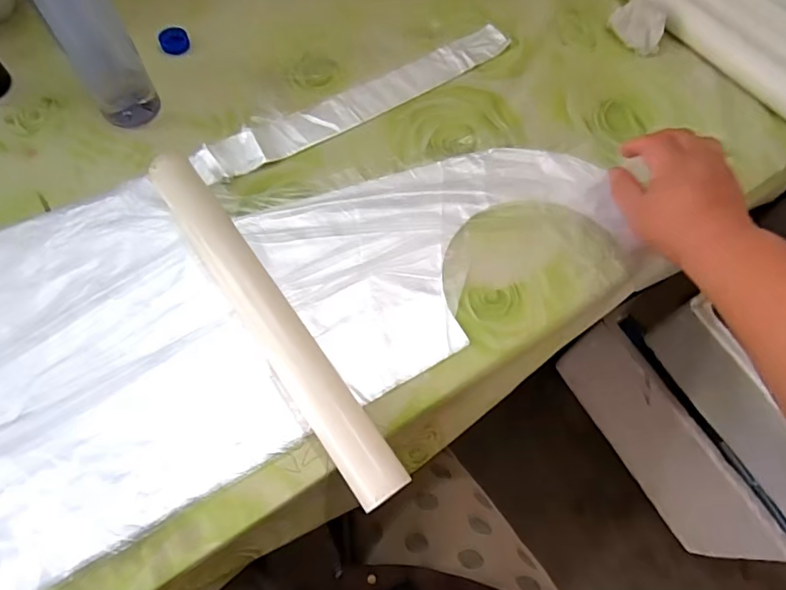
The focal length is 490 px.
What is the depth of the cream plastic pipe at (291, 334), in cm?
41.2
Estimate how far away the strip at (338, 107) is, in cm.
54.0
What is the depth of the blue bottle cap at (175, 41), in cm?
56.1
